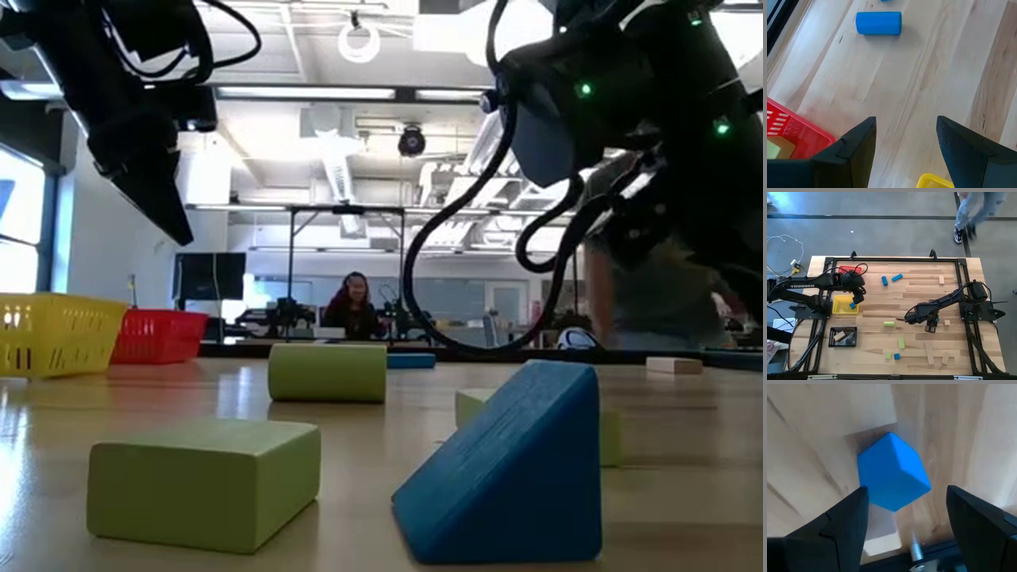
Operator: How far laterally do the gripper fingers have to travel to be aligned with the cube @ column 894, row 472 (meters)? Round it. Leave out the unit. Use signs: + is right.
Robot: -0.01
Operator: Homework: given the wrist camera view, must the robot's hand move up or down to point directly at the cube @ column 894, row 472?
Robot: up
